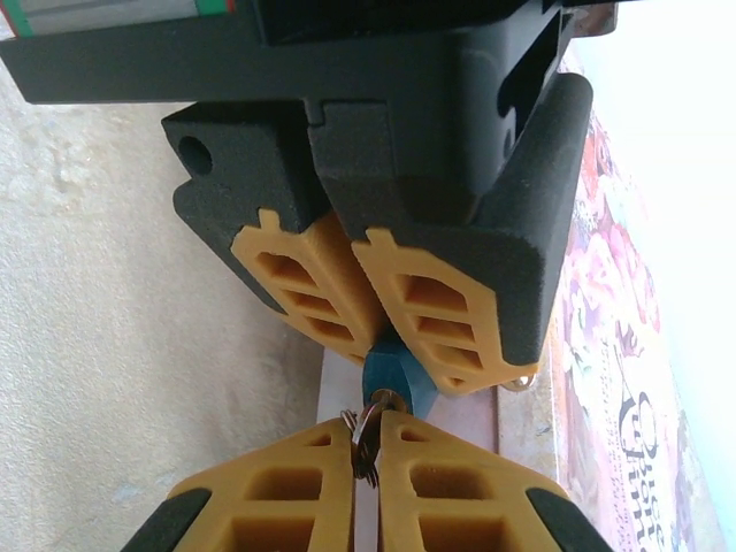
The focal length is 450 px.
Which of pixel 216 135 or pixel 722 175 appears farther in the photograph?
pixel 722 175

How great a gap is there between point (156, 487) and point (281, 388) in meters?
0.055

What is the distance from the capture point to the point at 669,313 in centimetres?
56.9

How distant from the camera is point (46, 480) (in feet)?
0.424

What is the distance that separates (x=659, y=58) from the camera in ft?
1.763

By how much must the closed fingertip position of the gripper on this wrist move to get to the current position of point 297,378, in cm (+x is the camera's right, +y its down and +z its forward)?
(-2.9, 1.0, 9.5)

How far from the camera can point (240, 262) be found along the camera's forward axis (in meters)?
0.082

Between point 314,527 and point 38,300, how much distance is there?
0.409 ft

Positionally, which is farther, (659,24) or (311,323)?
(659,24)

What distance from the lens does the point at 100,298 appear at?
148mm

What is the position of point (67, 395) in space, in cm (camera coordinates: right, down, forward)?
(-9.1, 3.7, 13.6)

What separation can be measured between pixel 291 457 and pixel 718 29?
65.4 cm

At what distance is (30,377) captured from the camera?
5.18 inches

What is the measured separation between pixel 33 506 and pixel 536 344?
0.470 feet

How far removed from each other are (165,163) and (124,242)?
0.035 meters

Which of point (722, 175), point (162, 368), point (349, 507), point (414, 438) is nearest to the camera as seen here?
point (349, 507)

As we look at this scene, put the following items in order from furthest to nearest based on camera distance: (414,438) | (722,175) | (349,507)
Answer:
(722,175) > (414,438) > (349,507)

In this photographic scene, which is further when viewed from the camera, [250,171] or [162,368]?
[162,368]

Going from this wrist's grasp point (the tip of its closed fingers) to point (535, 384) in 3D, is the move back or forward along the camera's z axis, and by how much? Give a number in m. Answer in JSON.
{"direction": "forward", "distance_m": 0.026}

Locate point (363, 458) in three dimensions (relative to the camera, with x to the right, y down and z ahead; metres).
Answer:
(0.000, 0.034, 0.082)

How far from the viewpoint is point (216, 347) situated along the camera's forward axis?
0.170 m

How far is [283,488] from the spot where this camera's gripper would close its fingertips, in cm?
2.4

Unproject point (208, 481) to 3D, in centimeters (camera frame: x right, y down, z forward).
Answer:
(-2.3, 3.1, 6.7)

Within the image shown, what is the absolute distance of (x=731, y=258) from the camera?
0.517 metres

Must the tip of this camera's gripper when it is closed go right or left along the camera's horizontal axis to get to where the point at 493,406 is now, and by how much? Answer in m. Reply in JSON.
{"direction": "right", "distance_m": 0.035}

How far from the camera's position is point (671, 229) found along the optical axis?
554 millimetres

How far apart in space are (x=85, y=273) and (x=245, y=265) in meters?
0.094
